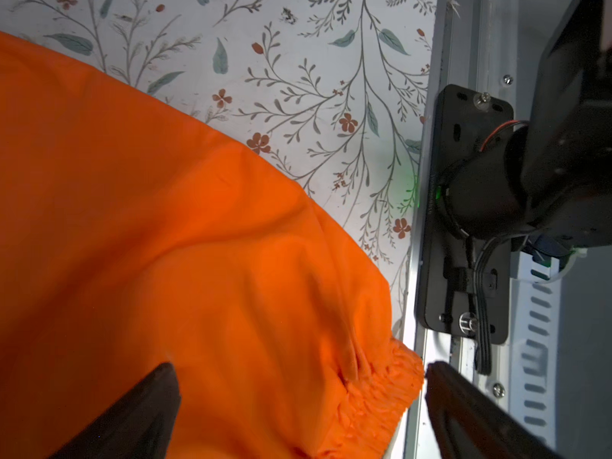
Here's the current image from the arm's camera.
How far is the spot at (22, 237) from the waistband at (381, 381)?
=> approx 24 cm
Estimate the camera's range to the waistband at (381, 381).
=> Roughly 16 cm.
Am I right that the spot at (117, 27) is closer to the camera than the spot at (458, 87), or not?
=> Yes
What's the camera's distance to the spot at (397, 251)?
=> 20 cm from the camera.
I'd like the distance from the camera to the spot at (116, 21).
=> About 20 cm.
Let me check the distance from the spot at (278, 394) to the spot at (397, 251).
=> I get 13 cm.
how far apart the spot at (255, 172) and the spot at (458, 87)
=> Somewhere around 20 cm.
